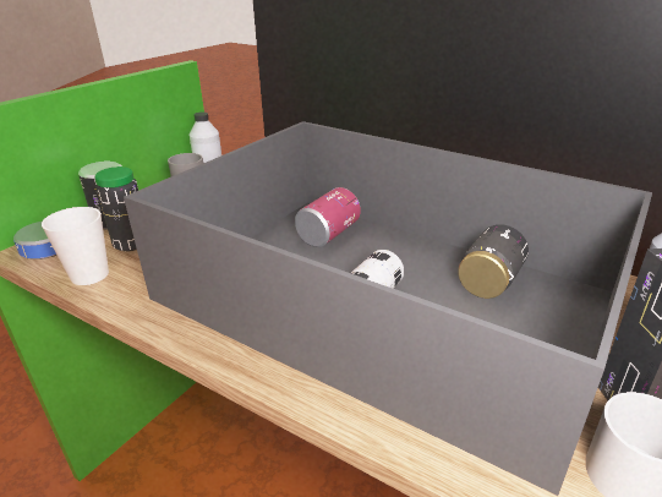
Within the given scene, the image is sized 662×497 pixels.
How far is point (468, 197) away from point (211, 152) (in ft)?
1.935

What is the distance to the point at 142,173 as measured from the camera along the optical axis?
43.53 inches

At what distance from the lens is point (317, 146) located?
3.165ft

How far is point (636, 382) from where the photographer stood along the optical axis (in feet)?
1.726

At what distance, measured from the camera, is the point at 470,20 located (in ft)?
3.269

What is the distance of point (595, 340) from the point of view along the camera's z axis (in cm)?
66.6

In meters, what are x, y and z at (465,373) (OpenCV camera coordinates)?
(0.130, 0.121, 0.480)

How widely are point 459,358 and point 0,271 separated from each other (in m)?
0.793

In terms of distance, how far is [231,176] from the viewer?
0.837 metres

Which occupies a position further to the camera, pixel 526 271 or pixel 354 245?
pixel 354 245

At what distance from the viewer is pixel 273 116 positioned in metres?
1.391

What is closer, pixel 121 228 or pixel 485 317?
pixel 485 317

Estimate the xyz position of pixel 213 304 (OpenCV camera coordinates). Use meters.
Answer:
(-0.157, 0.075, 0.679)

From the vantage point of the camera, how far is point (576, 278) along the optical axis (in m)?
0.784

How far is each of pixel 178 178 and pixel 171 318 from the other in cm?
20.4

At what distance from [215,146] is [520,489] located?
90.7 centimetres
